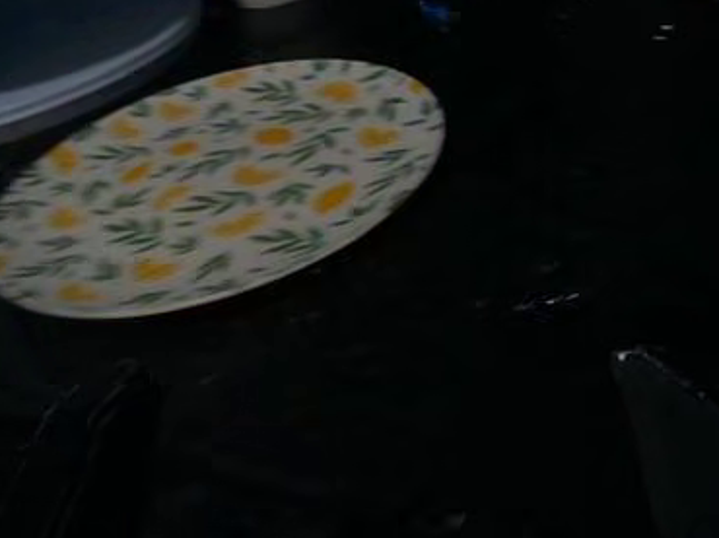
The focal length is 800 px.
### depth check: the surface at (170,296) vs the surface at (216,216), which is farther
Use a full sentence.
In terms of distance to the camera, between the surface at (170,296) and the surface at (216,216) the larger belongs to the surface at (216,216).

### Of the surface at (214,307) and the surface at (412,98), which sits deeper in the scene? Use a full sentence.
Between the surface at (214,307) and the surface at (412,98), the more distant from the lens is the surface at (412,98).

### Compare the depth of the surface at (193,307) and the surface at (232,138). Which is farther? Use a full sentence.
Looking at the surface at (193,307) and the surface at (232,138), the one further back is the surface at (232,138).

